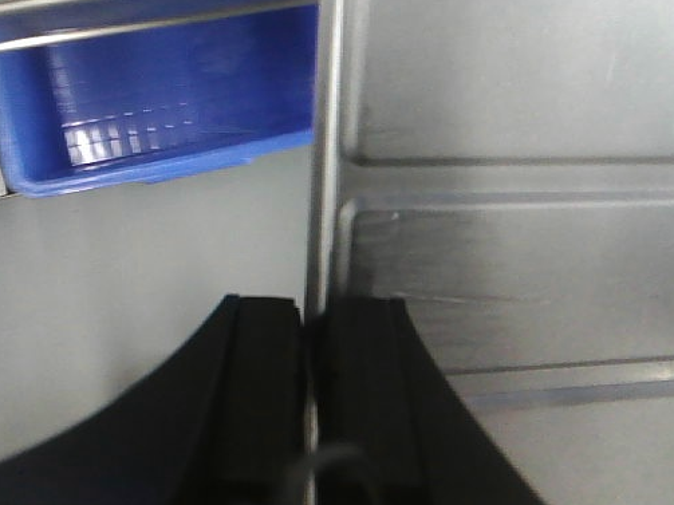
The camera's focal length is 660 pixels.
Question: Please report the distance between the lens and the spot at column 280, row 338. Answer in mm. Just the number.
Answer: 97

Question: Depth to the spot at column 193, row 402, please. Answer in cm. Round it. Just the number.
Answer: 8

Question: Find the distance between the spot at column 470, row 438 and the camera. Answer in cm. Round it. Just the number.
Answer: 8

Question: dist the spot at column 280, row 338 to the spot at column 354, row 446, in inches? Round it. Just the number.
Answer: 1

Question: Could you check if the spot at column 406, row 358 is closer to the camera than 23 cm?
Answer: yep

